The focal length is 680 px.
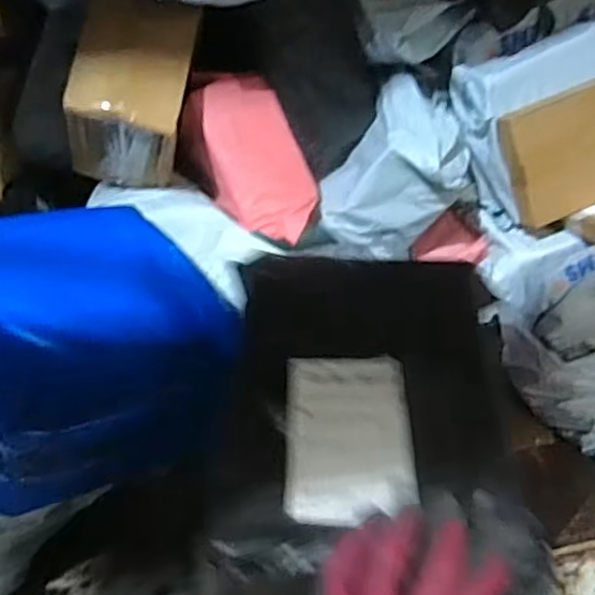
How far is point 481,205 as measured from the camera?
2.980 ft

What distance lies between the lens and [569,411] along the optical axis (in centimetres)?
77.6

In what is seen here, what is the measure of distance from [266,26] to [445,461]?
574 mm

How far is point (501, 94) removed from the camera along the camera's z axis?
81.1 cm

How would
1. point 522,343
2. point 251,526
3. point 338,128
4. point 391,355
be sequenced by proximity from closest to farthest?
point 251,526 < point 391,355 < point 522,343 < point 338,128

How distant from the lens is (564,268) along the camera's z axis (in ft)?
2.461

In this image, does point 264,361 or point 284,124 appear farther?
point 284,124

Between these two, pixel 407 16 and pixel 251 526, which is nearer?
pixel 251 526

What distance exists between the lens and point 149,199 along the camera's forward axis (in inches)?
34.18

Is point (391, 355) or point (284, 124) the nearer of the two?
point (391, 355)

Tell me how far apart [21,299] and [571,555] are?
54.9 centimetres

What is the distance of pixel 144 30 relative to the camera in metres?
0.761

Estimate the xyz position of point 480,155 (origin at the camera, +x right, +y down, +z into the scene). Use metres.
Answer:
(0.232, -0.179, 0.851)

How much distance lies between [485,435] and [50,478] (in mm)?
335

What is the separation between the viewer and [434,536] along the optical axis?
382 millimetres

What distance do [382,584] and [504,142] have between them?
23.09 inches

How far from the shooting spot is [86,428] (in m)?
0.547

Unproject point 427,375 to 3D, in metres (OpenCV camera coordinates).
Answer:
(0.093, 0.056, 0.486)

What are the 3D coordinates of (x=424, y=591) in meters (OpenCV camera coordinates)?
(0.068, 0.156, 0.367)

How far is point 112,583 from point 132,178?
0.466 m

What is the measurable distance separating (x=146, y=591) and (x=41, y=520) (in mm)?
119

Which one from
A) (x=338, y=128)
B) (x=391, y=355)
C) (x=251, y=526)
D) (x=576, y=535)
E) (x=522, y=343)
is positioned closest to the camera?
(x=251, y=526)

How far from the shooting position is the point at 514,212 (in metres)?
0.867
